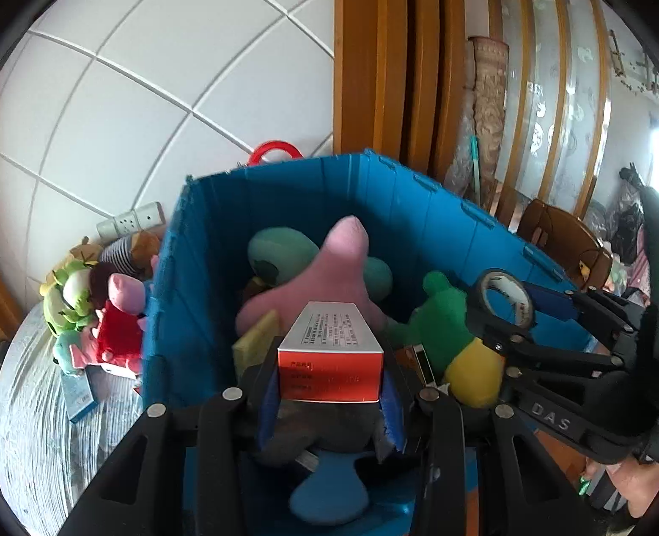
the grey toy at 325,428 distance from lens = 23 centimeters
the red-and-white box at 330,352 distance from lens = 10 centimeters
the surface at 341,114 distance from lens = 68 centimeters
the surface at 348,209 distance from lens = 62 centimeters
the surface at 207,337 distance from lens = 24 centimeters
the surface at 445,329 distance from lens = 29 centimeters
